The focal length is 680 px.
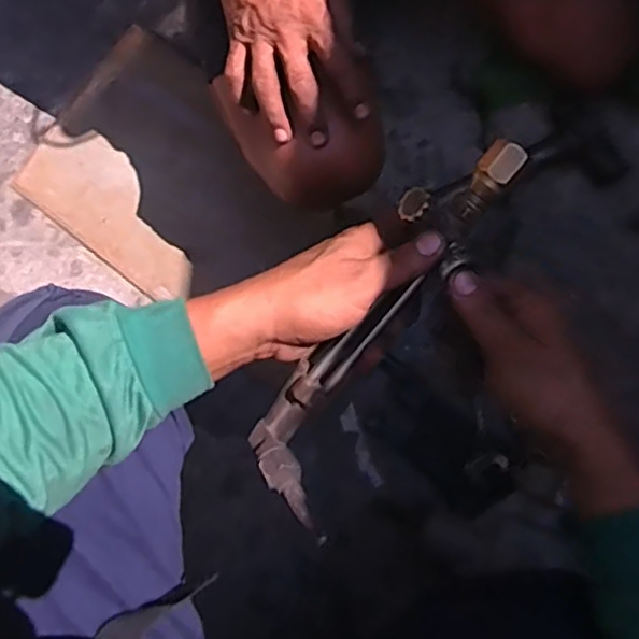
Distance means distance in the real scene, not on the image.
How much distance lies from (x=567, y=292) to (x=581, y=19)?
0.306 m

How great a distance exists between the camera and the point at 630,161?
2.720ft

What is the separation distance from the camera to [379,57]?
2.961 ft

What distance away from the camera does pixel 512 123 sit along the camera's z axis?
862mm

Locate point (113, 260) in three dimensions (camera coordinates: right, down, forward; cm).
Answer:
(-26.0, -7.4, 85.5)

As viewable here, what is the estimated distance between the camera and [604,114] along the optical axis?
2.687ft

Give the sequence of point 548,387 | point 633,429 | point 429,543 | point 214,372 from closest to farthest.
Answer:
point 548,387 → point 214,372 → point 429,543 → point 633,429

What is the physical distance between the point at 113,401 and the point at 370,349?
0.467m

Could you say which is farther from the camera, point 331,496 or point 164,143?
point 164,143

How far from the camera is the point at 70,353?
396 millimetres

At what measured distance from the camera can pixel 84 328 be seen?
0.396 meters

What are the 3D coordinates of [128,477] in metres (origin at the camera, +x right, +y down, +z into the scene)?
(-0.136, 0.112, 0.482)

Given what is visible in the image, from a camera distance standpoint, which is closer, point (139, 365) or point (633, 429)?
point (139, 365)

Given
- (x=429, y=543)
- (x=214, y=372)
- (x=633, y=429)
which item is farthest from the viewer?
(x=633, y=429)

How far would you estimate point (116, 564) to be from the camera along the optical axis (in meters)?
0.482

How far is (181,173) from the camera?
851 millimetres

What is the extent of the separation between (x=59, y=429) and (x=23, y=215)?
57.6 centimetres

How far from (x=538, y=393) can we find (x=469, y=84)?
0.622 metres

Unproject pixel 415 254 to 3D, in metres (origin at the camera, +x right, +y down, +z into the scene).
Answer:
(0.058, -0.039, 0.405)

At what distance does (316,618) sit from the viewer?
0.741 m

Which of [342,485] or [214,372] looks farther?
[342,485]

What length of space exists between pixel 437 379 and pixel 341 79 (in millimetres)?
400

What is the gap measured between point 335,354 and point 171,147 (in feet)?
1.681
